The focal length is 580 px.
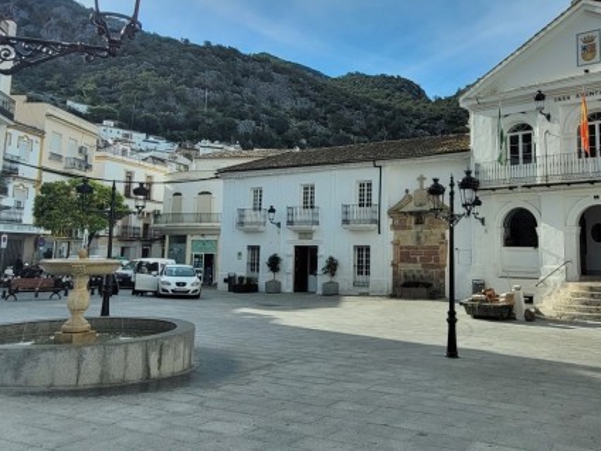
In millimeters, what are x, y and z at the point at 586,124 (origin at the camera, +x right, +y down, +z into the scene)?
(9850, -3509, 18163)

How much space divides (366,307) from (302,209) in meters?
8.66

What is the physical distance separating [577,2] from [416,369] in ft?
53.8

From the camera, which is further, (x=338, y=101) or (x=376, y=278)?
(x=338, y=101)

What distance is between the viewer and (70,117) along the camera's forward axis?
35.5m

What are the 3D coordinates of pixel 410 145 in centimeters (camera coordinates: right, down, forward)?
(533, -386, 2613)

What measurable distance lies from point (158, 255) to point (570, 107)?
1150 inches

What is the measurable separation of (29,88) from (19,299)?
5473cm

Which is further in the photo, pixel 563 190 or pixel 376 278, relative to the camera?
pixel 376 278

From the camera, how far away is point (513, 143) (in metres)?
21.2

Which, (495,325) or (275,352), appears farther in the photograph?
(495,325)

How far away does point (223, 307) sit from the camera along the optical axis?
20.9 meters

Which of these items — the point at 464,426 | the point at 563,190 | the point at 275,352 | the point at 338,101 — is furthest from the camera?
the point at 338,101

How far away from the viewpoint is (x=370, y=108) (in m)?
69.5

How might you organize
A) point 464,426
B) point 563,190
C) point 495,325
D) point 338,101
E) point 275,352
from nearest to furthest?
point 464,426
point 275,352
point 495,325
point 563,190
point 338,101

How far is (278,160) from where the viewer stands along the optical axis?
99.6 feet

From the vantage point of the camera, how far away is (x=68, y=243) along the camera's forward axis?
38.5 meters

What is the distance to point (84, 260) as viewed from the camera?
9.17m

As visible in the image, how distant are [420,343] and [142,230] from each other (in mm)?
30871

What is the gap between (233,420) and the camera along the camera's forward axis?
6556 millimetres

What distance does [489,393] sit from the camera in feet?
25.3

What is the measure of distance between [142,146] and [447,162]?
4121cm

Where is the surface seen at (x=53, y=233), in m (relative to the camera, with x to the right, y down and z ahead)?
(-12.73, 0.13, 33.24)
